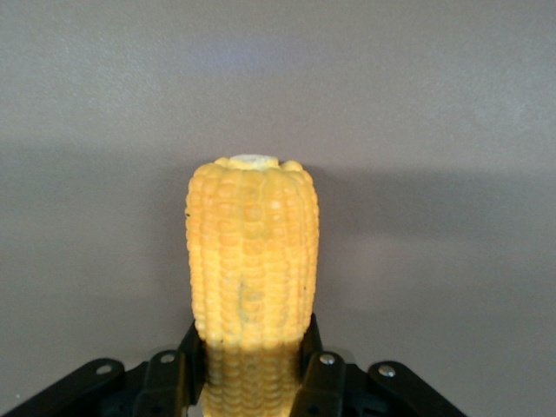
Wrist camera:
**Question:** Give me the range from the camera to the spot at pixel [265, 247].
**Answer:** Seen from the camera, the spot at pixel [265, 247] lies at a depth of 11.0 cm.

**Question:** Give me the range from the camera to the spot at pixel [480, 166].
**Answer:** Seen from the camera, the spot at pixel [480, 166] lies at a depth of 14.8 cm.

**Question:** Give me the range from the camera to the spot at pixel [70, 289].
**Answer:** Seen from the camera, the spot at pixel [70, 289] lies at a depth of 16.1 cm.

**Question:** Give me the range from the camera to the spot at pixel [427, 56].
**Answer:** Seen from the camera, the spot at pixel [427, 56] lies at a depth of 13.9 cm.

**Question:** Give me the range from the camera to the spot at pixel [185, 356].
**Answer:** Seen from the camera, the spot at pixel [185, 356] lies at a depth of 11.9 cm.

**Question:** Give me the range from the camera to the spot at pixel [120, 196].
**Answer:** Seen from the camera, the spot at pixel [120, 196] lies at a depth of 15.1 cm.

